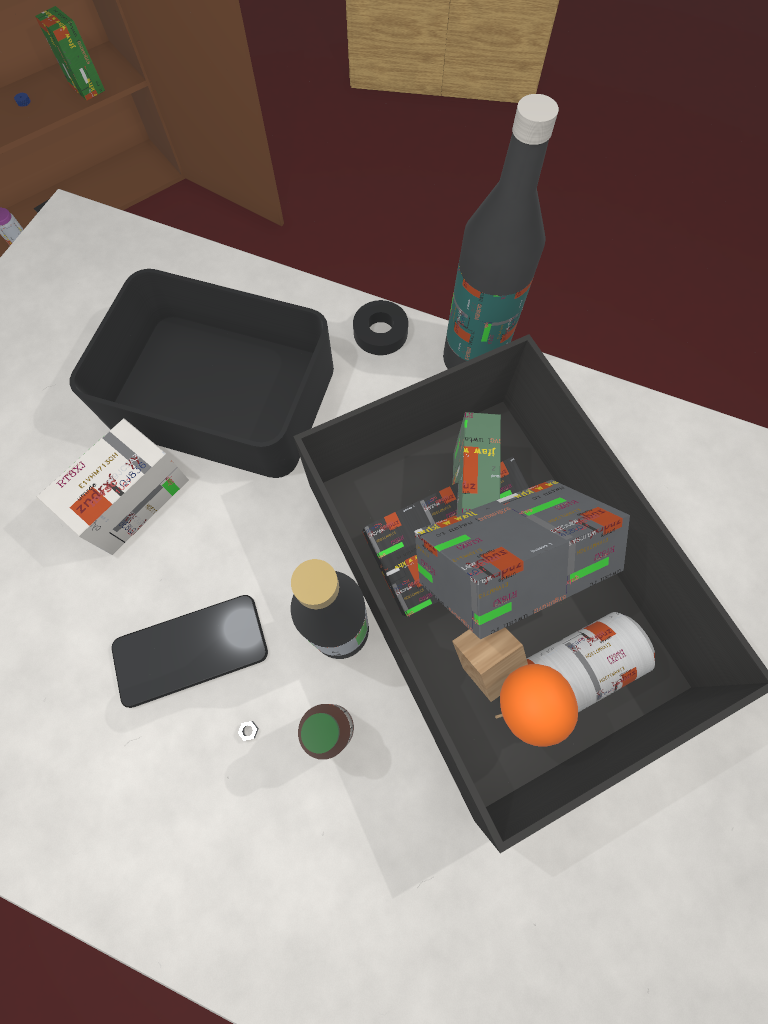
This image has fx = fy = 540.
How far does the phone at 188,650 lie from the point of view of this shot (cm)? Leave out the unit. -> 55.0
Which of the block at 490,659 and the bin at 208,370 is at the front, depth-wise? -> block
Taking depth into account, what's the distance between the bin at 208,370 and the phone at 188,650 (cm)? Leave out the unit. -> 33.9
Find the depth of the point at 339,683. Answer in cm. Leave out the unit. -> 54.8
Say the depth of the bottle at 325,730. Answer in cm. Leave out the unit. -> 43.4
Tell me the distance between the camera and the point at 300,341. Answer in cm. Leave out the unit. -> 66.4
